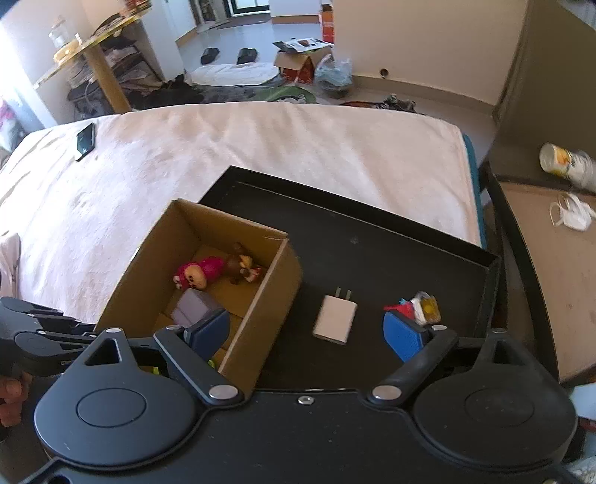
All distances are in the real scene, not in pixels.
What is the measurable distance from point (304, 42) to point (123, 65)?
1.039 meters

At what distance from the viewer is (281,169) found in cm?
43.7

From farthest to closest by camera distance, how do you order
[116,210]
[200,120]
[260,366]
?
[200,120], [116,210], [260,366]

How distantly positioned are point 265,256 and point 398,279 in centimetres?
16.1

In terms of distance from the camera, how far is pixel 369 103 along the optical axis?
1184mm

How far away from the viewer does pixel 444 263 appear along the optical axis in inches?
12.76

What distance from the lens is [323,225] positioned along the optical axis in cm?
37.2

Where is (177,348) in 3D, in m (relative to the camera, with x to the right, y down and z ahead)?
(-0.039, 0.031, 0.074)

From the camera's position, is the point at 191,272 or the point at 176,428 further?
the point at 191,272

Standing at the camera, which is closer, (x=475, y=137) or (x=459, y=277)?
(x=459, y=277)

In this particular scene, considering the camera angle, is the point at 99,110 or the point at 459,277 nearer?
the point at 459,277

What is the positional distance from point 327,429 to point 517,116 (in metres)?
0.629

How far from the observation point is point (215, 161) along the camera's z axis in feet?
1.527

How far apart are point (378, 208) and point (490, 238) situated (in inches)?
9.41

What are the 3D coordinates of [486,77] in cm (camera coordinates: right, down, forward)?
(91.5, -85.8, 100.1)

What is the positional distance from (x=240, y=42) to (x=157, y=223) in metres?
2.303

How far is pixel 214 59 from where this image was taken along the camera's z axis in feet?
5.512

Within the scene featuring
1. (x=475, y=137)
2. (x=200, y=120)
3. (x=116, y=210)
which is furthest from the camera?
(x=475, y=137)

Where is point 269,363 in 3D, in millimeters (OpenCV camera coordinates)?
(-42, 132, 289)

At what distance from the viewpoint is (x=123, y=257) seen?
1.229 ft

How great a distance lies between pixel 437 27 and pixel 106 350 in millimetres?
1470

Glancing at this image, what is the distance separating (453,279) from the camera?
0.313 m

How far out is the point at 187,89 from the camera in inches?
55.14
